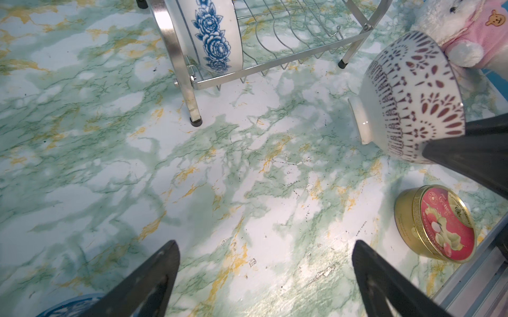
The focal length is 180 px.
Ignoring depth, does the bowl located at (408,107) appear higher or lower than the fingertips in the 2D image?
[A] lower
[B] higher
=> B
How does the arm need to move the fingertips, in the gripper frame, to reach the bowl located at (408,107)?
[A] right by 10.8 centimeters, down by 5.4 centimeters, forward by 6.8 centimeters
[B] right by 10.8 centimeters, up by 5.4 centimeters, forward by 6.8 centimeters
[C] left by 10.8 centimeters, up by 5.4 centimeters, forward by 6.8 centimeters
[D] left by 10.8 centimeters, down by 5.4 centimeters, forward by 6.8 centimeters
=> B
